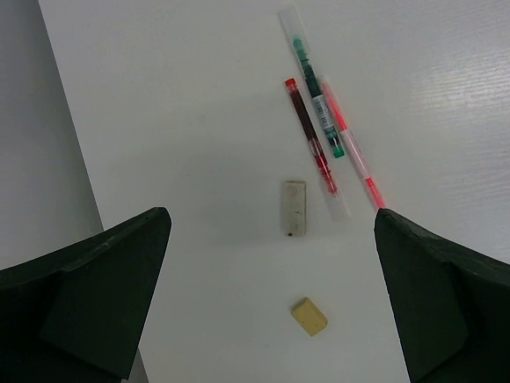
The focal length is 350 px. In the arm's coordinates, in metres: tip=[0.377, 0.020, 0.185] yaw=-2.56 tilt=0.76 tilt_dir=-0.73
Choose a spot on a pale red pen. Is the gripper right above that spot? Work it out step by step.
Pale red pen: at (375, 198)
Spot straight below the gripper: (324, 165)
Gap right in the picture: about 0.047 m
Gap up in the picture: about -0.029 m
Picture right, in the arm's axes = (cos(yaw), sin(yaw)) = (cos(-2.56), sin(-2.56)) = (-0.836, -0.549)
Picture up, in the arm's axes = (-sin(yaw), cos(yaw)) = (0.549, -0.836)
Move = gap right * picture right + gap up * picture up = 0.047 * (-0.836, -0.549) + (-0.029) * (0.549, -0.836) = (-0.055, -0.002) m
New position = tip + move = (0.377, 0.020) + (-0.055, -0.002) = (0.322, 0.018) m
Length of the move = sqrt((-0.055)^2 + (-0.002)^2) = 0.055 m
Lined up (within 0.02 m)? 0.055 >= 0.02, so no
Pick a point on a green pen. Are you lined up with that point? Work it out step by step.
Green pen: at (292, 24)
Spot straight below the gripper: (324, 165)
Gap right in the picture: about -0.030 m
Gap up in the picture: about 0.126 m
Picture right, in the arm's axes = (cos(yaw), sin(yaw)) = (cos(-2.56), sin(-2.56)) = (-0.836, -0.549)
Picture up, in the arm's axes = (-sin(yaw), cos(yaw)) = (0.549, -0.836)
Move = gap right * picture right + gap up * picture up = -0.030 * (-0.836, -0.549) + 0.126 * (0.549, -0.836) = (0.094, -0.089) m
New position = tip + move = (0.377, 0.020) + (0.094, -0.089) = (0.471, -0.069) m
Length of the move = sqrt(0.094^2 + (-0.089)^2) = 0.129 m
Lined up (within 0.02 m)? 0.129 >= 0.02, so no
